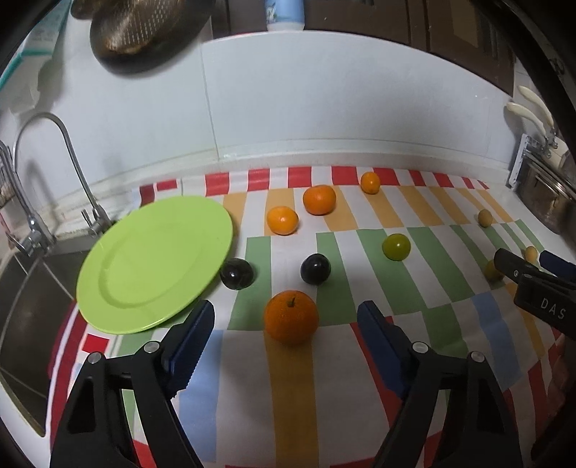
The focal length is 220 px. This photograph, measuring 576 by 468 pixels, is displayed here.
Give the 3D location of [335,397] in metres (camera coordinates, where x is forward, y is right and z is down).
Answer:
(0.124, 0.035, 0.105)

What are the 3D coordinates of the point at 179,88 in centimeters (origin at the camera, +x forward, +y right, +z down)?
(24.9, -16.3, -24.2)

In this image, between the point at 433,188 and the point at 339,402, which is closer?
the point at 339,402

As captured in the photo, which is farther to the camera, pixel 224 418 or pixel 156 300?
pixel 156 300

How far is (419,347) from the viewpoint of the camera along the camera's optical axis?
0.069 m

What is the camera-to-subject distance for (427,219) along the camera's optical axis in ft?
0.858

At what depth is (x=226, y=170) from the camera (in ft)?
1.117

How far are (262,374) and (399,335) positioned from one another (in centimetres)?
10.5

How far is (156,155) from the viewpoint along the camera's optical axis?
321mm

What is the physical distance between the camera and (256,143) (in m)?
0.331

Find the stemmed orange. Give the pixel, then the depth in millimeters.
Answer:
[291, 316], 143 millimeters

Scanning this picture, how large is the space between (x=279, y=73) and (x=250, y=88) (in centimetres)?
4.9

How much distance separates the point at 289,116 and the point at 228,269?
256 millimetres

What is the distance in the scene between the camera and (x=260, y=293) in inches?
7.66

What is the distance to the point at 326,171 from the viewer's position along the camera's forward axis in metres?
0.343

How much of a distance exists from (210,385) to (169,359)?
9.5 cm

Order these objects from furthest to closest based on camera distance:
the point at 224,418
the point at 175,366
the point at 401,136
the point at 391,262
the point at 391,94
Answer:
the point at 401,136 → the point at 391,94 → the point at 391,262 → the point at 224,418 → the point at 175,366

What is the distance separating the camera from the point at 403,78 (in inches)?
9.77

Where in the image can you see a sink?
[32,295]
